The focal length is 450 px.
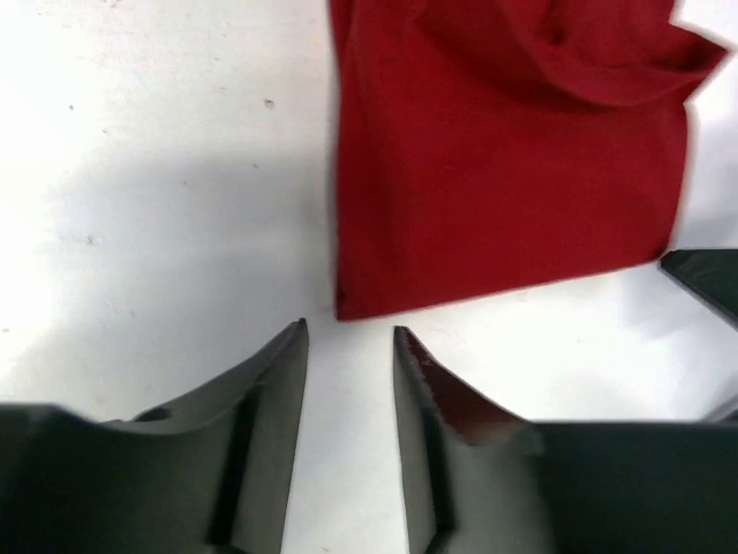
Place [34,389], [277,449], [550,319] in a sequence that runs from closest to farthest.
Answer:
1. [277,449]
2. [34,389]
3. [550,319]

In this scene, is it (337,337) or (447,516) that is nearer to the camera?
(447,516)

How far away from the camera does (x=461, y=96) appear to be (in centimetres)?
18.3

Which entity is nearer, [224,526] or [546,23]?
[224,526]

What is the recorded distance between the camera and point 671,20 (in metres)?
0.25

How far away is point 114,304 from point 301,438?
3.82 inches

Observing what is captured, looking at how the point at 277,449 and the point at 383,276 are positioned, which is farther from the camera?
the point at 383,276

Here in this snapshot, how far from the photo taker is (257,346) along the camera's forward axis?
18.0 cm

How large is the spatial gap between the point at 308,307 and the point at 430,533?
0.12 metres

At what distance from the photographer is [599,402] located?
0.33 meters

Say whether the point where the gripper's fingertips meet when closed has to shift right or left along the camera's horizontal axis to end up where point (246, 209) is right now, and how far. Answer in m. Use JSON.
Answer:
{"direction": "left", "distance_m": 0.039}

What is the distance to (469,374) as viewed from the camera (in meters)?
0.25

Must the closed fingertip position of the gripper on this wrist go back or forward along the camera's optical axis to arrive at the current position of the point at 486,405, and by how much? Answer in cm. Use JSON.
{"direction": "back", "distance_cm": 6.7}

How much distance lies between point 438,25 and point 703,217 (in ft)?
1.04

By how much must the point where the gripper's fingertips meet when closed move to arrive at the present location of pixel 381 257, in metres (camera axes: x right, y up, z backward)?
(0.012, 0.027, -0.035)

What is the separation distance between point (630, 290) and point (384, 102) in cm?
25.1

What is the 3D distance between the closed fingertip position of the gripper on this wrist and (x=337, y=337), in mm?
51

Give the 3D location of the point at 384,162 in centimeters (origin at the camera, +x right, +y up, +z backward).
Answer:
(0.7, 4.6, -17.5)

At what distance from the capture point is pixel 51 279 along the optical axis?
139mm

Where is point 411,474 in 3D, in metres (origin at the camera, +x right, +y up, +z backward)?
(0.009, -0.039, -0.091)

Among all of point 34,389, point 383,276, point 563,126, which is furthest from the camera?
point 563,126

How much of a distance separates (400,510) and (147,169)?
0.684ft

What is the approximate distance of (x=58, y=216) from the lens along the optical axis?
137 mm

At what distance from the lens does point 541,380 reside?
287 millimetres

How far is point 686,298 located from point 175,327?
0.40m

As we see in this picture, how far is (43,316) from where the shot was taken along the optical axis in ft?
0.46

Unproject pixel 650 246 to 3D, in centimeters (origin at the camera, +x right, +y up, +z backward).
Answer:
(17.4, 2.1, -27.4)
